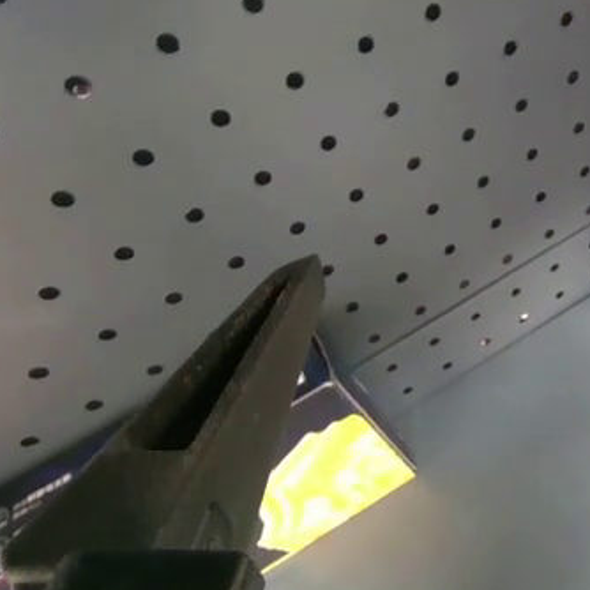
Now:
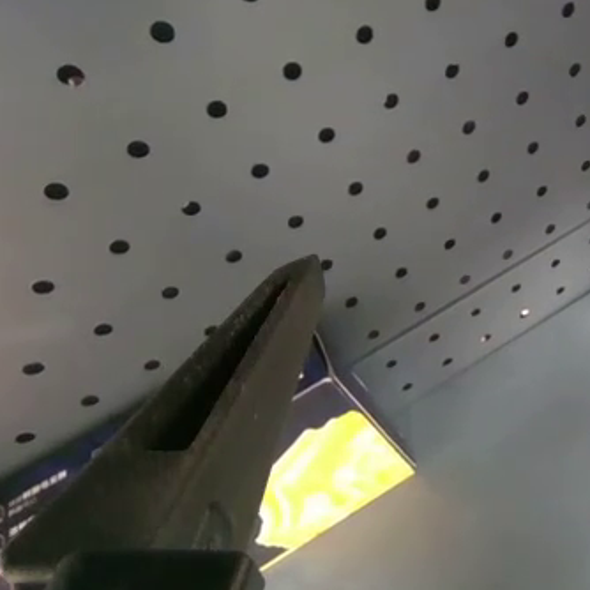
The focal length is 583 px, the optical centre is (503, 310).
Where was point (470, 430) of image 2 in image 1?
[470, 433]
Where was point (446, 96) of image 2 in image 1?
[446, 103]
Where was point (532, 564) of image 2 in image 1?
[531, 566]
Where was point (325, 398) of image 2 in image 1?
[327, 402]
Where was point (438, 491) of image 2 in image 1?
[440, 494]
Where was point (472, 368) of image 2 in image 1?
[472, 372]
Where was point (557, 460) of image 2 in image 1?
[556, 463]
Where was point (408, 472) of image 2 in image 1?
[409, 475]
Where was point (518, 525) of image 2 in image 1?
[517, 528]
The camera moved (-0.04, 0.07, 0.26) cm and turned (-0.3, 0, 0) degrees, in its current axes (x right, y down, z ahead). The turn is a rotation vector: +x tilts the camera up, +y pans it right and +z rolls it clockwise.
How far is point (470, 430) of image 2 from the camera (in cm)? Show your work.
In image 1: (470, 433)
Lens distortion: small
With the camera's turn undone = (470, 433) rotated by (0.3, 0, 0) degrees = (470, 430)
Disparity in x = 470 − 470 = 0 px, too small to triangulate
Depth by eye ≈ 30.5 cm
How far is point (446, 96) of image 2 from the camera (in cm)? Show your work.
In image 1: (446, 103)
Lens distortion: small
With the camera's turn undone = (446, 103) rotated by (0.3, 0, 0) degrees = (446, 100)
Disparity in y = 100 − 96 = 4 px, too small to triangulate
Depth by eye ≈ 21.2 cm
